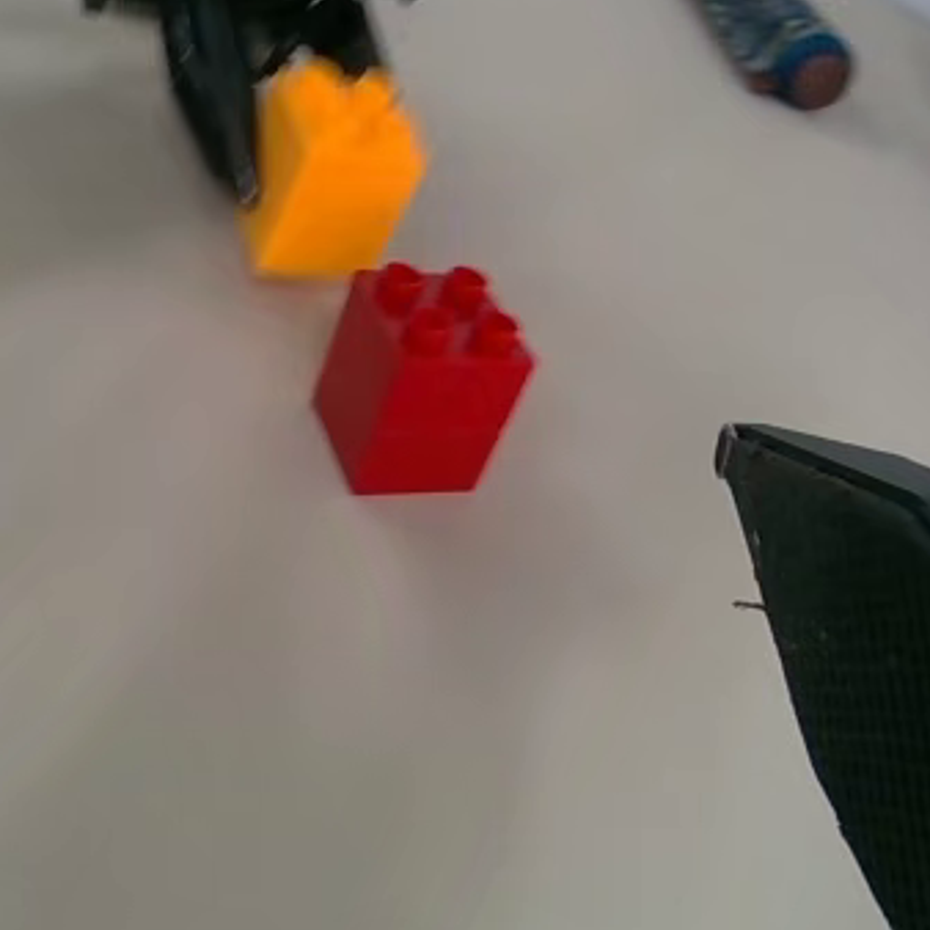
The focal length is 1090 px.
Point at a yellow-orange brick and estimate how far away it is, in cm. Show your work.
Position in the image: (342, 160)
Opposite edges: (319, 277), (352, 79)
Apparent size = √((352 − 319)² + (277 − 79)²) = 201 px
Actual size ≈ 5.2 cm
Depth = focal length × actual size / apparent size = 1090 × 5.2 / 201 = 28.2 cm
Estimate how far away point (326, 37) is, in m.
0.323
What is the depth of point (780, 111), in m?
0.532
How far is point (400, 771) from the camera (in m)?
0.190
